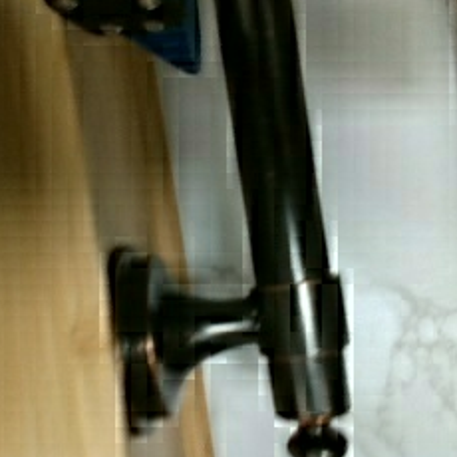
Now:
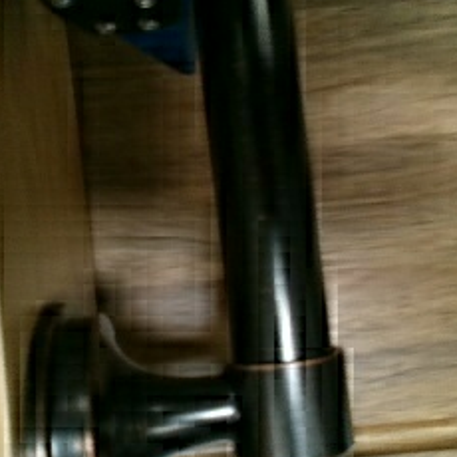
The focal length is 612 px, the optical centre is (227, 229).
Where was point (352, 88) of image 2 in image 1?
out of view
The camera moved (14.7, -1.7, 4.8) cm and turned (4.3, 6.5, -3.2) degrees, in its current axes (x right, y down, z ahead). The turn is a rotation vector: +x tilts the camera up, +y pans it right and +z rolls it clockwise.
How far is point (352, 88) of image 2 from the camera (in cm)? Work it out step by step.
Match in image 1: out of view, so can't triangulate
Depth by eye: about 20.3 cm
